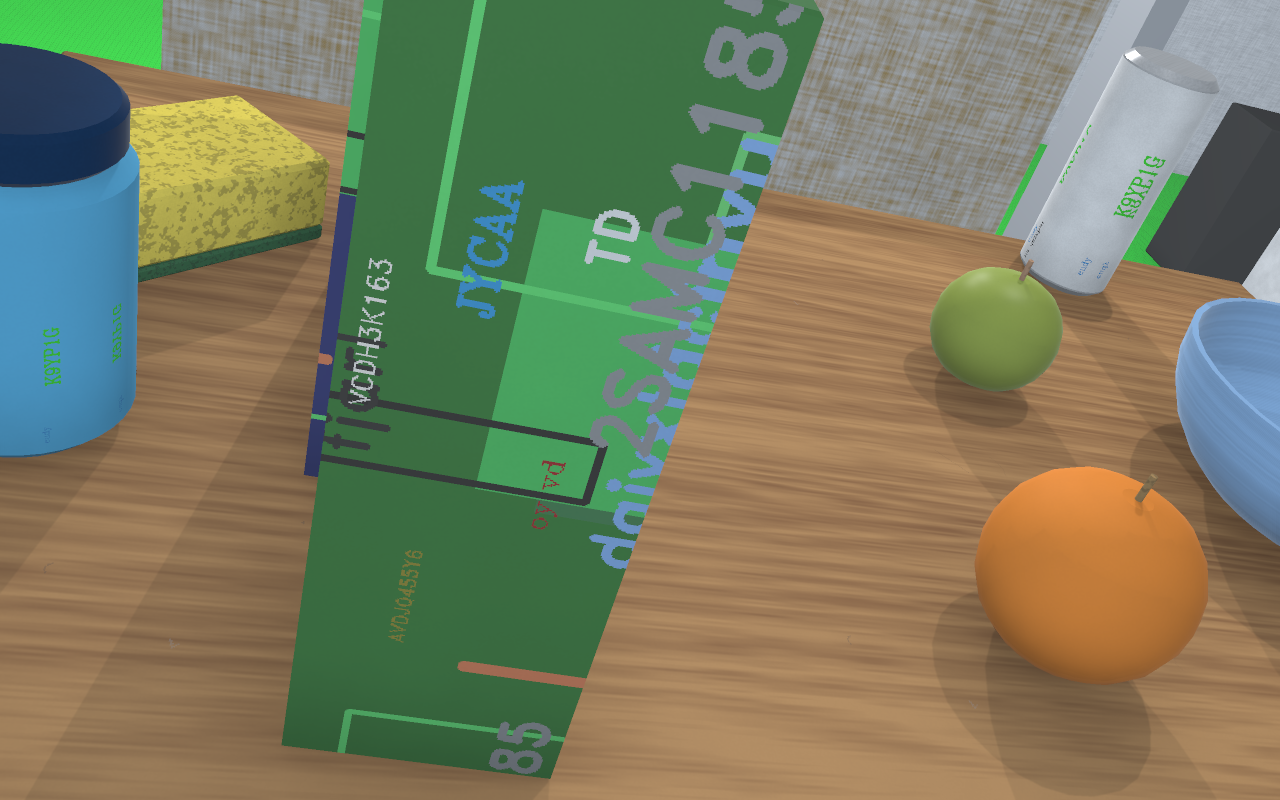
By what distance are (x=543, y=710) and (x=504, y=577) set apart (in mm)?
48

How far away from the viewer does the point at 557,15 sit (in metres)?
0.185

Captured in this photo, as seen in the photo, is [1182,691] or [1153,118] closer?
[1182,691]

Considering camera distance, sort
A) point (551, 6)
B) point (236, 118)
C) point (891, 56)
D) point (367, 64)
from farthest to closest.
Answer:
point (891, 56)
point (236, 118)
point (367, 64)
point (551, 6)

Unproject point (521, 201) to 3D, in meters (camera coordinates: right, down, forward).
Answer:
(-0.021, -0.036, 0.204)

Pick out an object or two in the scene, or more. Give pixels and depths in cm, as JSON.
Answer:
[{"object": "can", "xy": [1118, 169], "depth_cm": 61.9}]

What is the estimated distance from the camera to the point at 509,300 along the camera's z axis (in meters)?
0.216

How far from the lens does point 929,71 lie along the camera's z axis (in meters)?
0.971

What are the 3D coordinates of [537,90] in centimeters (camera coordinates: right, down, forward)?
(-1.7, -5.2, 19.2)

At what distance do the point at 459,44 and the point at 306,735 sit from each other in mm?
184

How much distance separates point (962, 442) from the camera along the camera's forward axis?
49.9cm

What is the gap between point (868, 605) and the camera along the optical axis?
395 mm

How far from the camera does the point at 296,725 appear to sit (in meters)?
0.286

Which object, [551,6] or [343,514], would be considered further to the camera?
[343,514]

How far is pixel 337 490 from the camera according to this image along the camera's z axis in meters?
0.241

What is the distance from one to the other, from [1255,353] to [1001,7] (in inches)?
19.12

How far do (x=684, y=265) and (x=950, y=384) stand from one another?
35.5 centimetres

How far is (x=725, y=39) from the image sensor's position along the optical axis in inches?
7.42
